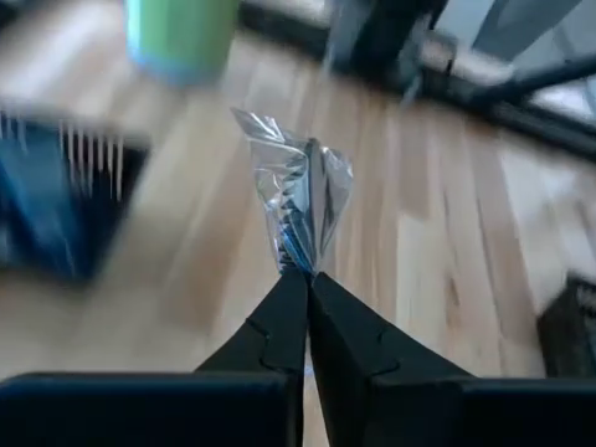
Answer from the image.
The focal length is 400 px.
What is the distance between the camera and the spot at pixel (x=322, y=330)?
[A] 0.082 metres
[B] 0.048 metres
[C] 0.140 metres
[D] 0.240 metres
[A] 0.082 metres
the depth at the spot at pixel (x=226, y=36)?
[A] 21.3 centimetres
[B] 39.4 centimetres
[B] 39.4 centimetres
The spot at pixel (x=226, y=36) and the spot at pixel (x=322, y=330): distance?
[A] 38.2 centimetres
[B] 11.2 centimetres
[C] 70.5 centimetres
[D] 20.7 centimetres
[A] 38.2 centimetres
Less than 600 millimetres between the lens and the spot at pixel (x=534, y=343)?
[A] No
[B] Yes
[B] Yes
